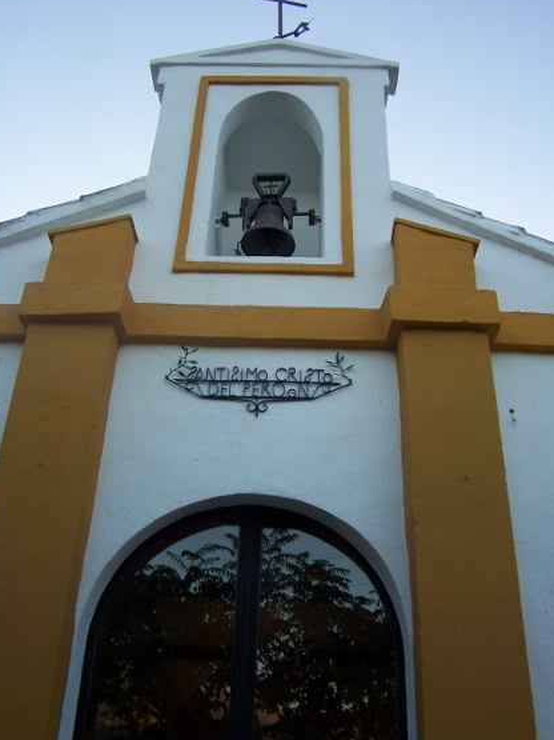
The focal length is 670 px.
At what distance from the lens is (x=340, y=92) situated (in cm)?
585

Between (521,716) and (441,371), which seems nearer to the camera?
(521,716)

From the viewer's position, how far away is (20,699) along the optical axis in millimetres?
3172

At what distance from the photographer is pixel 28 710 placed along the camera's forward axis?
10.3ft

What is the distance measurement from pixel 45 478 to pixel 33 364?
772 mm

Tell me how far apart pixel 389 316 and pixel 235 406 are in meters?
1.13

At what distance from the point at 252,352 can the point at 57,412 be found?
1.27 m

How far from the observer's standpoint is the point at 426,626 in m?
3.31

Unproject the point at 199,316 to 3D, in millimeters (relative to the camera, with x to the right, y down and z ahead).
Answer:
(-520, -355, 4466)

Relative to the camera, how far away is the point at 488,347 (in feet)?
13.7

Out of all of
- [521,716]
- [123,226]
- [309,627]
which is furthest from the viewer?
[123,226]

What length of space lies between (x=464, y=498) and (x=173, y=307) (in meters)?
2.23

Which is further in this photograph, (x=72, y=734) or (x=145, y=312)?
(x=145, y=312)

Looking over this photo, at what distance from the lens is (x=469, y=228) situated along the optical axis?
5069mm

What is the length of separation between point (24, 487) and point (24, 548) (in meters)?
0.35

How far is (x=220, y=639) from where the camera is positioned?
12.4 ft

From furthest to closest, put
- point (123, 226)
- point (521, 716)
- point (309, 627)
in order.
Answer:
point (123, 226), point (309, 627), point (521, 716)

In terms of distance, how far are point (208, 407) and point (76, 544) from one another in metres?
1.14

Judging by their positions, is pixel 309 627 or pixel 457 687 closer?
pixel 457 687

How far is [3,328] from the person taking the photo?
14.6 feet

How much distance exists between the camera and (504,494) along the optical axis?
12.1 ft

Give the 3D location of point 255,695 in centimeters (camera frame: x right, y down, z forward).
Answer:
(-12, 178, 362)

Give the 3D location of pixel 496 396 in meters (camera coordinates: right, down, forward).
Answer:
(1.35, 0.16, 4.12)
